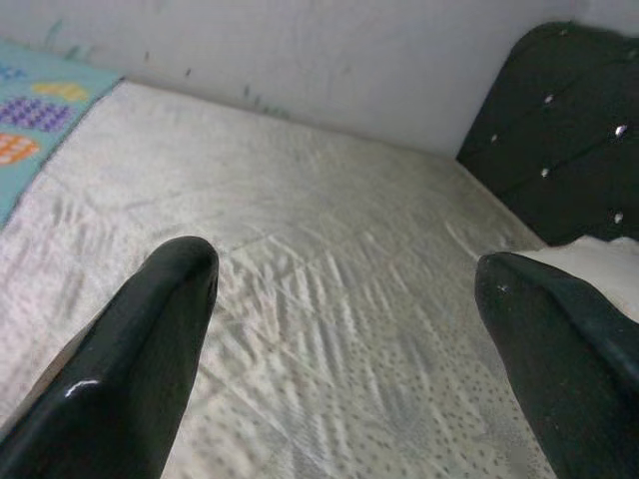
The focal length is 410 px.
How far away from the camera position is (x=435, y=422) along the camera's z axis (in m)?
0.52

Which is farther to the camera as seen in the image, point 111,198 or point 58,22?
point 58,22

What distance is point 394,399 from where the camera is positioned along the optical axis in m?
0.53

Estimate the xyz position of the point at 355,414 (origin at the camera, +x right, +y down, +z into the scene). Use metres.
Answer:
(0.039, 0.215, 0.495)

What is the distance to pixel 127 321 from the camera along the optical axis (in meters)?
0.07

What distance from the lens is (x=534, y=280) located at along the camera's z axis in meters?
0.08

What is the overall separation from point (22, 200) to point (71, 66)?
25.39 inches

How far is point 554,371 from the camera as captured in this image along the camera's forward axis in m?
0.07

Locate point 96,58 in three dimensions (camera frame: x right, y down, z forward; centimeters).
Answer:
(-64.0, -50.6, 113.8)

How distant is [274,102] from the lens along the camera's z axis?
51.49 inches

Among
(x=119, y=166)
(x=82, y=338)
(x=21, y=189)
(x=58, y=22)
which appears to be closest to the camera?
(x=82, y=338)

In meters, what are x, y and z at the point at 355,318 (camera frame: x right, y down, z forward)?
(0.050, 0.126, 0.639)

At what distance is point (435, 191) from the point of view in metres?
1.22

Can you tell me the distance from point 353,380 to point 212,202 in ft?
1.44

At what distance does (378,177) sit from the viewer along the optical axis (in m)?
1.17

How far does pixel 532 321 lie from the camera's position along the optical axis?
78mm

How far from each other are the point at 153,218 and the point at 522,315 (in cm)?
69.1

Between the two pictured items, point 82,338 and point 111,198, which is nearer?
point 82,338

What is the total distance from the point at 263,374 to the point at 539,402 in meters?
0.46

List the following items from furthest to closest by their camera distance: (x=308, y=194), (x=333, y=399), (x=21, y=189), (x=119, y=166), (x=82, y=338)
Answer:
(x=308, y=194) → (x=119, y=166) → (x=21, y=189) → (x=333, y=399) → (x=82, y=338)

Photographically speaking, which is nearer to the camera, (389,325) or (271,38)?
(389,325)

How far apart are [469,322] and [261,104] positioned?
3.077 feet

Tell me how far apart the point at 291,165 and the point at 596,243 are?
2.378ft
